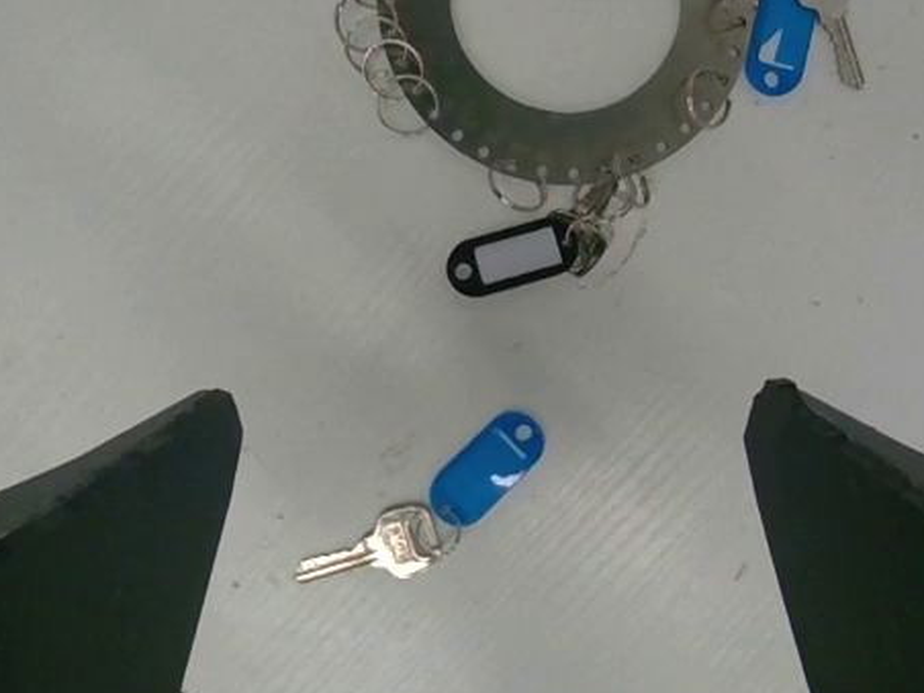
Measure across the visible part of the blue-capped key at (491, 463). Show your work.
Actual span ~ 4.9 cm
Edge pixels: (440, 515), (535, 420)
Apparent span = sqrt((535 - 440)**2 + (515 - 420)**2) = 134 px
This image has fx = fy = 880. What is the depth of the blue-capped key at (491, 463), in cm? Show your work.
Distance from the camera = focal length * actual span / apparent span = 880 * 4.9 / 134 = 32.2 cm
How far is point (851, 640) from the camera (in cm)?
10.8
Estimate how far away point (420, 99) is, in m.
0.328
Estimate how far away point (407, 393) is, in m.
0.326
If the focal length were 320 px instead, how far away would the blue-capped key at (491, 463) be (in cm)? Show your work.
Distance from the camera = focal length * actual span / apparent span = 320 * 4.9 / 134 = 11.7 cm
